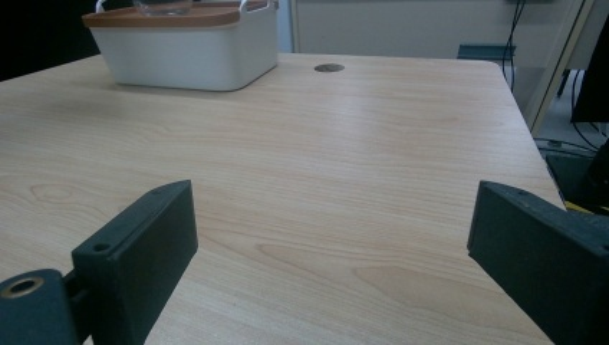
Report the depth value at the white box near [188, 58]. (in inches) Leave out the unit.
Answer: 20.1
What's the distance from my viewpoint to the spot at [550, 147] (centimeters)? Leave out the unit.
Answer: 169.2
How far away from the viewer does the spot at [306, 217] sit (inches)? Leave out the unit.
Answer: 10.0
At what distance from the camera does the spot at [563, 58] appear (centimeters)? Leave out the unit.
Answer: 141.5
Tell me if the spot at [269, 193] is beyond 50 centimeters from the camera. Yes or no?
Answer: no
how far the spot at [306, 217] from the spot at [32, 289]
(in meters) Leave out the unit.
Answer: 0.206
